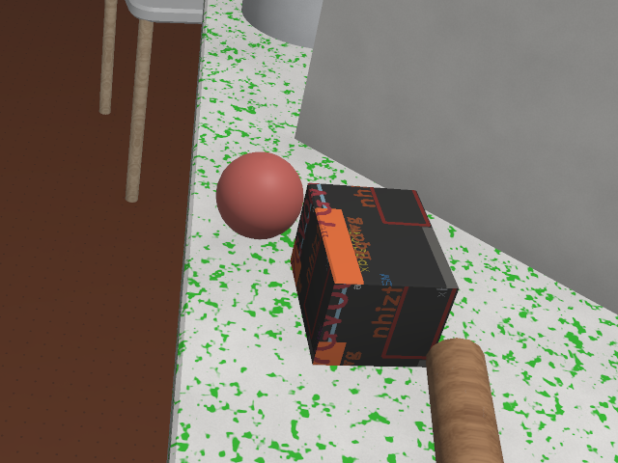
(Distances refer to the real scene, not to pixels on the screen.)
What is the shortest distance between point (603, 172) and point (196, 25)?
8.020ft

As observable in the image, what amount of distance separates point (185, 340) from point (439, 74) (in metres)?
0.19

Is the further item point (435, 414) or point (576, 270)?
point (576, 270)

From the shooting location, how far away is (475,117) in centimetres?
44.0

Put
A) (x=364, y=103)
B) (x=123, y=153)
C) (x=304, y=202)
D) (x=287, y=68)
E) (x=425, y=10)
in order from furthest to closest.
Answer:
(x=123, y=153) → (x=287, y=68) → (x=364, y=103) → (x=425, y=10) → (x=304, y=202)

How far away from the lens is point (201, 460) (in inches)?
12.54

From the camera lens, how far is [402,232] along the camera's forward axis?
376mm

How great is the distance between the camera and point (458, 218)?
0.47 m

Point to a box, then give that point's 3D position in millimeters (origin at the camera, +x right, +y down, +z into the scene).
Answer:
(370, 277), at (24, 18, 347)

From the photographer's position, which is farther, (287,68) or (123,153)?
(123,153)

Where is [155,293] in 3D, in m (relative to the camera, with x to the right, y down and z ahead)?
(-0.300, 0.122, 1.701)

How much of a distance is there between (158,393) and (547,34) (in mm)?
1218

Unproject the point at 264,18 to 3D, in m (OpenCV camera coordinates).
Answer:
(-0.032, -0.153, 0.623)

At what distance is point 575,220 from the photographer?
43.1 centimetres

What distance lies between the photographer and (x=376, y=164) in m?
0.49

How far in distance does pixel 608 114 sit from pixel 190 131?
187.4cm

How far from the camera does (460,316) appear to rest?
0.41 metres

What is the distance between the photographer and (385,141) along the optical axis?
1.571ft
